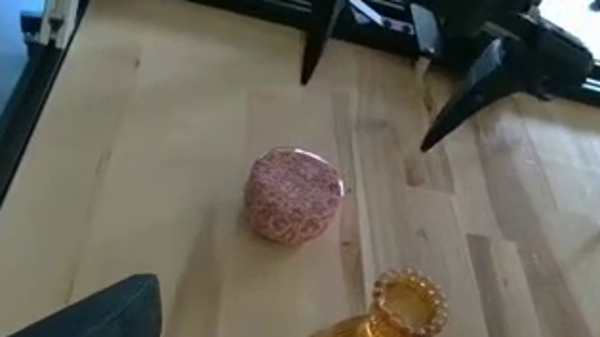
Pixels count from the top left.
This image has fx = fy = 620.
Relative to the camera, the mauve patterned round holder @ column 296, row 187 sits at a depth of 398 mm.
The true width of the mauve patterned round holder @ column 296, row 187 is 59 mm.
